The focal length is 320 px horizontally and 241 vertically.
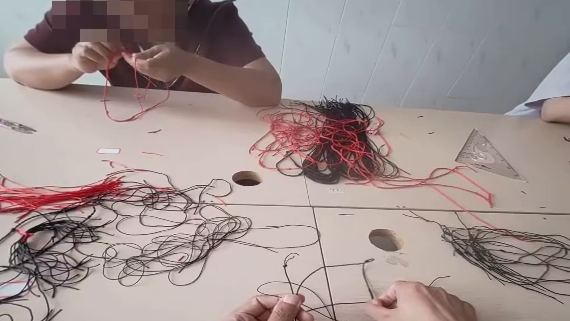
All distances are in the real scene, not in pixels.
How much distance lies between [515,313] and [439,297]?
0.170m

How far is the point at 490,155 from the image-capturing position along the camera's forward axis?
0.725 m

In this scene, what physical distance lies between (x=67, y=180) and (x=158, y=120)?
270mm

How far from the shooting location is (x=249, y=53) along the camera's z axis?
83.1 centimetres

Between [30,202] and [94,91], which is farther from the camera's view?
[94,91]

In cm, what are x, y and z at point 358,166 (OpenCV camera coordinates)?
(13.7, 1.8, 60.7)

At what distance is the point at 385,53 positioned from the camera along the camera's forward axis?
1826 millimetres

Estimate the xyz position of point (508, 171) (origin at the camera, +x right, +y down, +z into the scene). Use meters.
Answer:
(0.464, 0.031, 0.668)

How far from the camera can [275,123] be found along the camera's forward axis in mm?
752

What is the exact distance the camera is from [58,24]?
61.9cm

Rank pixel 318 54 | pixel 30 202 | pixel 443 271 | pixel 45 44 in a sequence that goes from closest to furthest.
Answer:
pixel 443 271
pixel 30 202
pixel 45 44
pixel 318 54

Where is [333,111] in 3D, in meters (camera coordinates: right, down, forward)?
(0.117, -0.147, 0.832)

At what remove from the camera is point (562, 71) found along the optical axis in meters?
0.962

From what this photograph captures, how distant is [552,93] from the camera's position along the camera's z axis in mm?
956

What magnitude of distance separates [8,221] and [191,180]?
0.254m

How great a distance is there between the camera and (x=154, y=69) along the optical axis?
24.95 inches

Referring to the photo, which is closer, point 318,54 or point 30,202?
point 30,202

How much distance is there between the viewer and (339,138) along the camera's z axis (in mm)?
702

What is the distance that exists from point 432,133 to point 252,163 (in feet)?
1.541

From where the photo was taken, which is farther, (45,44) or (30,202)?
(45,44)

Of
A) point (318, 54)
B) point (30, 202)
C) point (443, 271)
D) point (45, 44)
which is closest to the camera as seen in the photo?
point (443, 271)

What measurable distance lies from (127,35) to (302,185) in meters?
0.701

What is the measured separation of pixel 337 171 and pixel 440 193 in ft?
0.624
